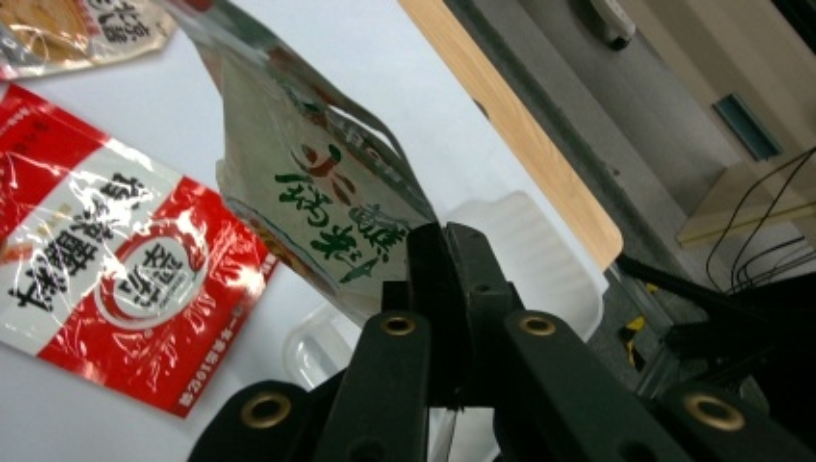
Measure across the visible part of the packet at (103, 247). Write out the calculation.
Physical size: about 15.5 cm
Edges: (44, 358), (151, 160)
Size in the image = sqrt((151 - 44)^2 + (358 - 160)^2) = 225 px
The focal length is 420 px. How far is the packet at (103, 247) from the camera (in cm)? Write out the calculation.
Distance from the camera = focal length * physical size / size in the image = 420 * 15.5 / 225 = 28.9 cm
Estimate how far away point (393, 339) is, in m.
0.07
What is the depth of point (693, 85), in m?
1.23
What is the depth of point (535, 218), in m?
0.35
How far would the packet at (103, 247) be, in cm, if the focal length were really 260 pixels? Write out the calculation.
Distance from the camera = focal length * physical size / size in the image = 260 * 15.5 / 225 = 17.9 cm
